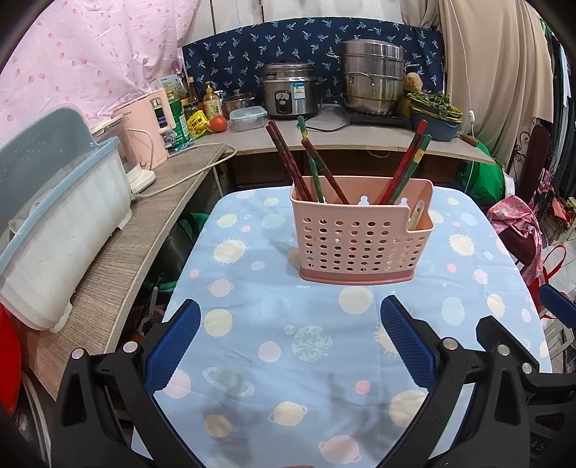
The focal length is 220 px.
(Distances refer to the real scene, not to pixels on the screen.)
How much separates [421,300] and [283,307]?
0.208 m

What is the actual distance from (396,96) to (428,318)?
33.33 inches

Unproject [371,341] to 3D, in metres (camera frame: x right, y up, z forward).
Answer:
(0.109, -0.142, 0.253)

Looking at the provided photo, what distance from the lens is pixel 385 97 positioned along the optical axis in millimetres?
693

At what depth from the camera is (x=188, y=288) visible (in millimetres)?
346

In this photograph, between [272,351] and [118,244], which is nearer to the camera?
[272,351]

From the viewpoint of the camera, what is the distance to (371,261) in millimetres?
288

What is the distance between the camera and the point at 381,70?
0.613 meters

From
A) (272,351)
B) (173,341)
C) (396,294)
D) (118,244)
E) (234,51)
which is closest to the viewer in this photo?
(173,341)

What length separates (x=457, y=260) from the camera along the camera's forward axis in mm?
317

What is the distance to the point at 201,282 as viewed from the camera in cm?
35.4

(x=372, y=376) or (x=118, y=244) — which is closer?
(x=372, y=376)

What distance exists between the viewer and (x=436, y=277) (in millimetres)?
301

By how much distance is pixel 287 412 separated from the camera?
0.653 ft

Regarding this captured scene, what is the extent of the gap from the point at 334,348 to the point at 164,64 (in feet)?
4.334

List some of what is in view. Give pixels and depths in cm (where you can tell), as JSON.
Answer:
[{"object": "pale wooden handle", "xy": [418, 216], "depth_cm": 28.1}, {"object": "blue planet-print cloth", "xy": [295, 342], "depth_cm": 26.7}, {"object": "grey-and-white dish drainer", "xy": [54, 216]}, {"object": "wooden counter", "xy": [144, 230], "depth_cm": 37.1}, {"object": "steel steamer pot", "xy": [373, 77], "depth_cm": 63.7}, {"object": "pink perforated utensil holder", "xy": [360, 241], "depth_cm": 26.4}]

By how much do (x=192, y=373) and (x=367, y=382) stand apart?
22.9 cm

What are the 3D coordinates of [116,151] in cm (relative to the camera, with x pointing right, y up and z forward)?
(-34.4, 16.4, 31.9)
